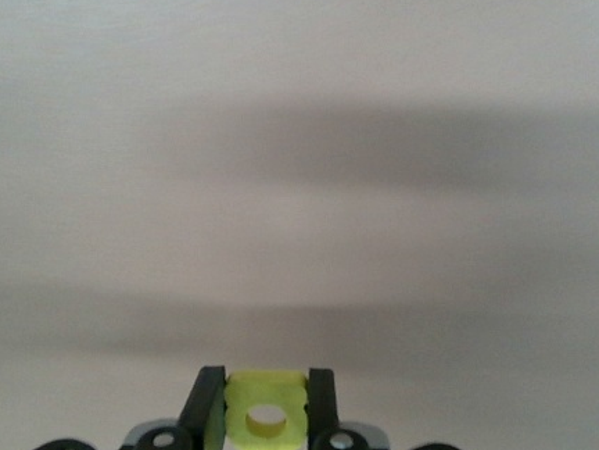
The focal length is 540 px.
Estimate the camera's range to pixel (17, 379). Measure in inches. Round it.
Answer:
I'd estimate 9 inches.
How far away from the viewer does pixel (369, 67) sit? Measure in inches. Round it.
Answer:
About 8 inches.
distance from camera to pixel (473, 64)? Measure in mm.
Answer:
The camera is 195 millimetres from pixel (473, 64).
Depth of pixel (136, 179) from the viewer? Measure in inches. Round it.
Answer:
Depth: 8 inches.
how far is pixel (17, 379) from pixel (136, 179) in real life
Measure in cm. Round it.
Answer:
Looks like 11 centimetres.
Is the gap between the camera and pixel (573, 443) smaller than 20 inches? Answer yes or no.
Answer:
yes
